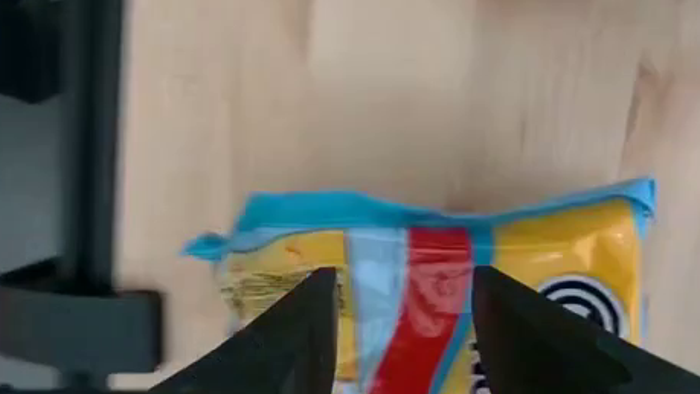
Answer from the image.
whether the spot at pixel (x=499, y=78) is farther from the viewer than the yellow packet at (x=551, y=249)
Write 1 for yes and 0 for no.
1
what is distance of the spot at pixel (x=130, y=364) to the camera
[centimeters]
Approximately 15.7cm.
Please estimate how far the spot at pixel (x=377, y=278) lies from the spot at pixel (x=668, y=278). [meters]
Approximately 0.092m.
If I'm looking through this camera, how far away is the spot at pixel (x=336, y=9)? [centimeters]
Approximately 14.0cm.
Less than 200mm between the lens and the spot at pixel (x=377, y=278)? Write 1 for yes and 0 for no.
1
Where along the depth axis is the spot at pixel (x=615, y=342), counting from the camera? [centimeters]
Approximately 6.8cm.
